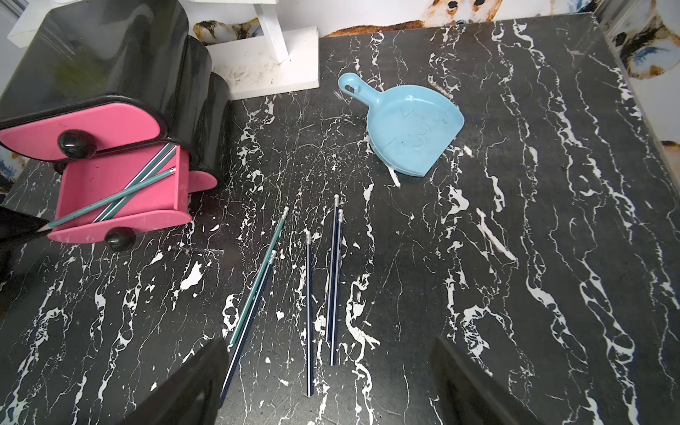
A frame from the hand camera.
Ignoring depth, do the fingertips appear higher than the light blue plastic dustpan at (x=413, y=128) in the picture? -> no
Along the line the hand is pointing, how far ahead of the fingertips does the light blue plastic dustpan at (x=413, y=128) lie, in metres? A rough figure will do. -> 0.34m
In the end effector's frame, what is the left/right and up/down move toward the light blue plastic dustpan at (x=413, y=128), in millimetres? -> right: 130mm / up: 34mm
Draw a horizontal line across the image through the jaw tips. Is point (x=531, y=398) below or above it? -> below
